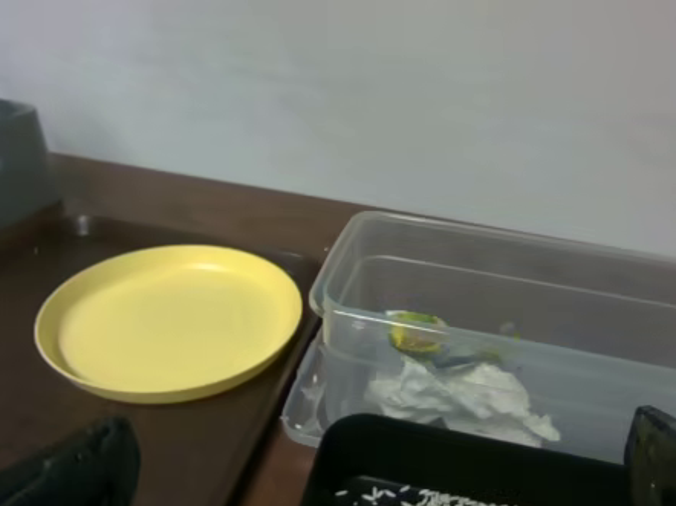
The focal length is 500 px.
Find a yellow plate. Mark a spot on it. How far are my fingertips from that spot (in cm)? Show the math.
Where the fingertips would meet: at (370, 455), depth ≈ 9.5 cm
Yellow plate: at (167, 323), depth ≈ 37.9 cm
Ahead = object depth - fingertip depth = 37.9 - 9.5 = 28.4 cm
Right of the fingertips ≈ -15.6 cm
Down from the fingertips ≈ 0.4 cm
Distance = √(ahead² + right² + down²) = √(28.4² + (-15.6)² + 0.4²) = 32.4 cm
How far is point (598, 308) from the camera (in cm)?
35.4
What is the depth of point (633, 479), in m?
0.089
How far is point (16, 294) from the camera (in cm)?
39.5
